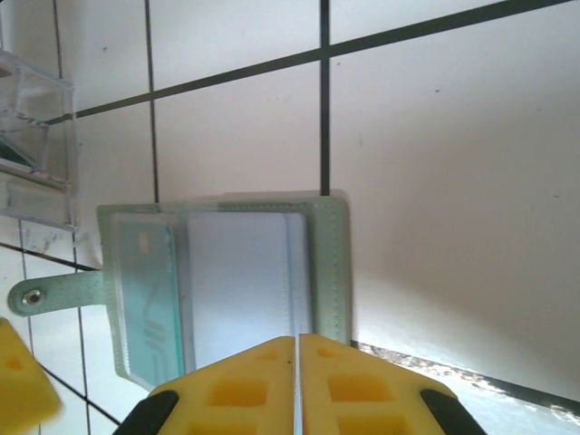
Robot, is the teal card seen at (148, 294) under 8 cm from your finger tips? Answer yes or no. no
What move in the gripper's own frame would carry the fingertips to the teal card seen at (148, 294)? left 7.6 cm, then down 4.5 cm, then forward 8.1 cm
